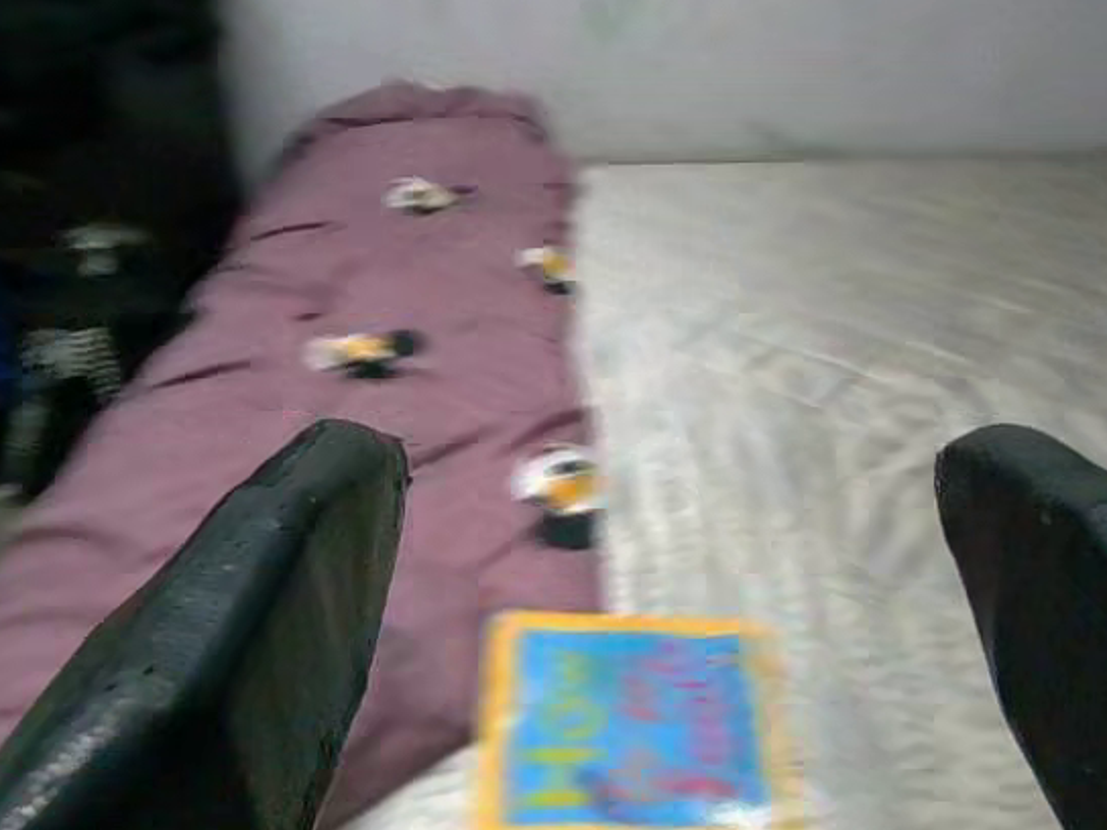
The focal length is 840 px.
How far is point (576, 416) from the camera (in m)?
0.786
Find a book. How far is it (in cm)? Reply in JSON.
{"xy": [639, 739], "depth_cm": 49.9}
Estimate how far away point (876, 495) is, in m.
0.708
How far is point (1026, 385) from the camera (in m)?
0.857
